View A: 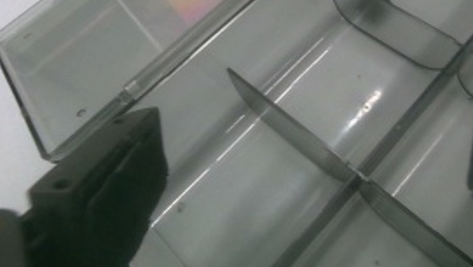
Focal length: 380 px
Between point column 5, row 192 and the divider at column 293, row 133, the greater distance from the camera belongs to point column 5, row 192.
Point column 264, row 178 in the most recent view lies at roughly 14.5 cm from the camera.
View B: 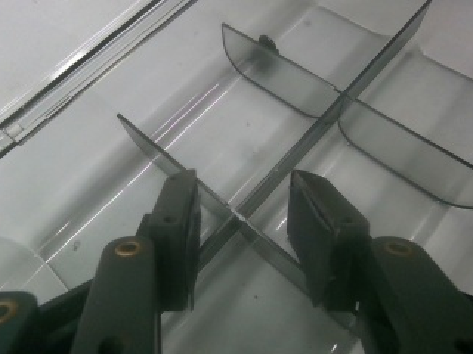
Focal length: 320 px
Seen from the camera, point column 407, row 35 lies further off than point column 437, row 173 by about 2.3 cm.
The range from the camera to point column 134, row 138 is 13.0 cm.
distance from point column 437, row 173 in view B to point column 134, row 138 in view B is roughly 12.1 cm
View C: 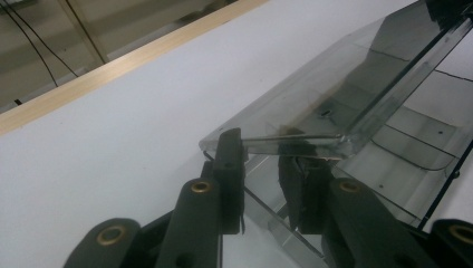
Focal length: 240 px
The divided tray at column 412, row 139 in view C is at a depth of 20.7 cm.
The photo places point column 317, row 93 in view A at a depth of 15.3 cm.
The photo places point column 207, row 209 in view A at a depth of 14.5 cm.
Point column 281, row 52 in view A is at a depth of 16.2 cm.
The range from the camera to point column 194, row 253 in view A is 14.0 cm.
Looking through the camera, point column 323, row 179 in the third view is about 7.5 cm away.
